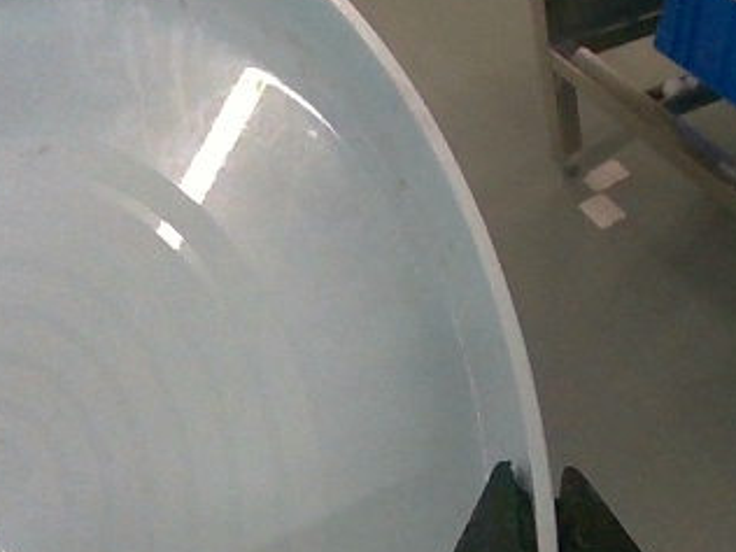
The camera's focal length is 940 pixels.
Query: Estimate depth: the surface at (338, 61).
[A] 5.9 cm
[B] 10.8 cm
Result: [B]
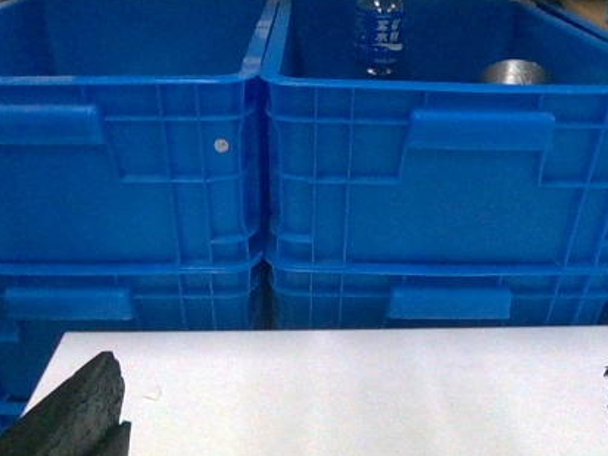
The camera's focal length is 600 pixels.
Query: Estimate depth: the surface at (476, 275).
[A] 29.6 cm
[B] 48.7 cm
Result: [B]
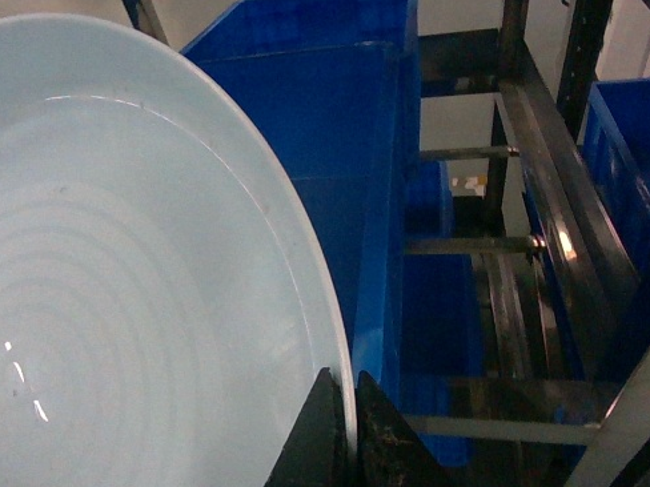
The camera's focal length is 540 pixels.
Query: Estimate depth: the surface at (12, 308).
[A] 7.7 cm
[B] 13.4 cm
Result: [B]
